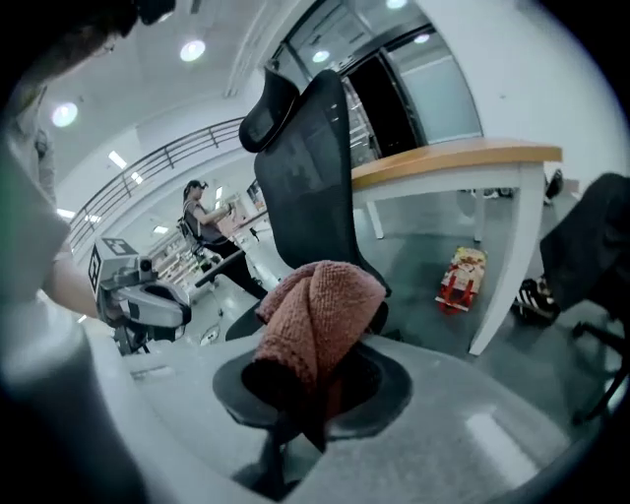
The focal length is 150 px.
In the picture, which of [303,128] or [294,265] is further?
[294,265]

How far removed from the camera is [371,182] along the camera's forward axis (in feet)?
0.988

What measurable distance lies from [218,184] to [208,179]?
96.6 centimetres

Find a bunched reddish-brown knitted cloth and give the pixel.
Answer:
(321, 304)

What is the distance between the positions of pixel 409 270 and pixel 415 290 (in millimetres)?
196

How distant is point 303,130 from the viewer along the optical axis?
280 mm

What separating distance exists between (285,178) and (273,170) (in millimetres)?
83

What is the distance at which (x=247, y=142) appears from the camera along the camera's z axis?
16.96 inches

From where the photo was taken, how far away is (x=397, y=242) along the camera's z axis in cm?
128.6

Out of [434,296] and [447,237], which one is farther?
[447,237]

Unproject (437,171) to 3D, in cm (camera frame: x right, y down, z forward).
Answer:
(21.0, -14.5, 19.7)

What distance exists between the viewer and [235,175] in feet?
14.655

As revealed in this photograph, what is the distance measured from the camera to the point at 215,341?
126.4 cm

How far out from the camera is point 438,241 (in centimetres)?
103.1

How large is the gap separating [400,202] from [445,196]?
654mm

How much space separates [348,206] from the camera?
0.965 ft

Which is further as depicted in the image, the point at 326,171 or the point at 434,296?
the point at 434,296

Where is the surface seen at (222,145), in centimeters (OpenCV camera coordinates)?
(-246.8, -290.0, 303.0)
